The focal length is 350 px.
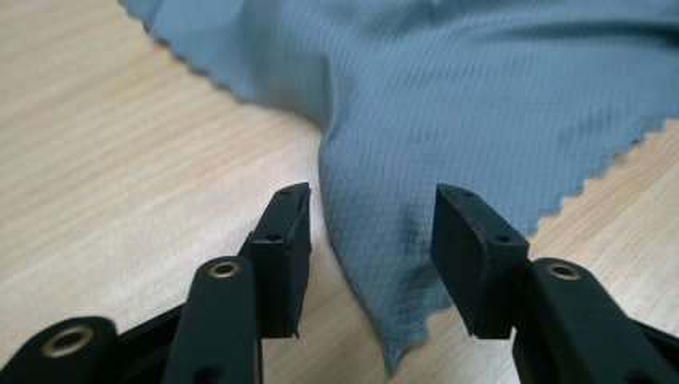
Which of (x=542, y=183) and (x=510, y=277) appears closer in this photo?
(x=510, y=277)

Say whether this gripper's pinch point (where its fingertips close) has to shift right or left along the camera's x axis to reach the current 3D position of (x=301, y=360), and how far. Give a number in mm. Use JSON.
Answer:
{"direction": "left", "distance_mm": 20}

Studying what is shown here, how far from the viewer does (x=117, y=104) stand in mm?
142

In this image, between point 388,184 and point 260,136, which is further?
point 260,136

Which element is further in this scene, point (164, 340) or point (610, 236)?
point (610, 236)

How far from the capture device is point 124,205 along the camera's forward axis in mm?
121

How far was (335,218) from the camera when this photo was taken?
0.100 metres

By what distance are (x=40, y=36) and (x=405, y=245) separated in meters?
0.191

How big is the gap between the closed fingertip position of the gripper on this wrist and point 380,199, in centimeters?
1.0

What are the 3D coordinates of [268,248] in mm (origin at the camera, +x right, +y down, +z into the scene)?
(-15, 12, 71)

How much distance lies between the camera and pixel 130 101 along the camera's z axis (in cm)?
14.3

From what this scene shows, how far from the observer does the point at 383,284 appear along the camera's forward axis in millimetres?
98

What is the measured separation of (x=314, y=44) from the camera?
14.3 centimetres

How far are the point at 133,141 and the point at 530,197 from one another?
15.1cm

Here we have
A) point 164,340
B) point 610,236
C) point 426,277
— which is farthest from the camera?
point 610,236

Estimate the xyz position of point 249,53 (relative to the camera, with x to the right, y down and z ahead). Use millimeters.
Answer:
(-40, -61, 153)

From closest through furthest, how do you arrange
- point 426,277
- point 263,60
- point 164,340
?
point 164,340
point 426,277
point 263,60

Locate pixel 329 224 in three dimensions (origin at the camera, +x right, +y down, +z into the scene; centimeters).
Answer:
(-0.3, 0.9, 10.0)

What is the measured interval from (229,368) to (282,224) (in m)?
0.034

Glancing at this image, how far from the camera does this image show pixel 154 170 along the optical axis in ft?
0.420

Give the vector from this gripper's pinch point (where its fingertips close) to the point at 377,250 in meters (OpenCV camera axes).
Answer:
(0.001, 0.009, -0.016)

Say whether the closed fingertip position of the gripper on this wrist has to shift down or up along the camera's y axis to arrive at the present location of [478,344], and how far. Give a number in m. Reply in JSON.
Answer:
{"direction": "down", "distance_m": 0.038}

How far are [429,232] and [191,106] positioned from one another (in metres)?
0.107

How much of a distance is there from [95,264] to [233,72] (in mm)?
92

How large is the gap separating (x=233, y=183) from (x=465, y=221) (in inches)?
3.27

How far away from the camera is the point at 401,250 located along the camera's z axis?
0.098 m

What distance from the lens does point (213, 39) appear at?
0.161 meters
